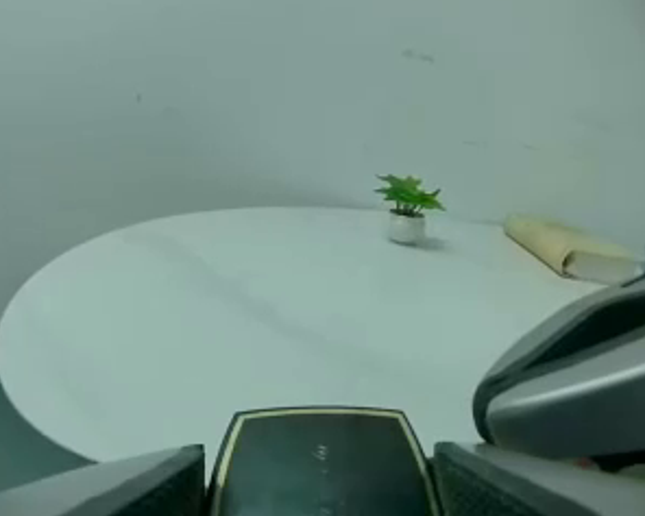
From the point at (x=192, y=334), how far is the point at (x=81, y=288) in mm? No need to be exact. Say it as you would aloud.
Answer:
one hundred sixty-two millimetres
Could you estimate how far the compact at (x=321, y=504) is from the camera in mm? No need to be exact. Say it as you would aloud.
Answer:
eighty millimetres
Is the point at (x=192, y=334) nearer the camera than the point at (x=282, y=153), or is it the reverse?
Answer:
the point at (x=192, y=334)
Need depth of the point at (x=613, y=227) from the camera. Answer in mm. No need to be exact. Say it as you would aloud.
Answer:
six hundred fifty-seven millimetres
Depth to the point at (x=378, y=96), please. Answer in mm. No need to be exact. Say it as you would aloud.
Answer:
six hundred twenty-one millimetres
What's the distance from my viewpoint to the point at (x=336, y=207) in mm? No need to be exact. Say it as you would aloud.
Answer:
seven hundred five millimetres
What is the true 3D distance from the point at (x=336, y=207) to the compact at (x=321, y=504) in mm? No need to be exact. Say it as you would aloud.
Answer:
six hundred fifty-one millimetres
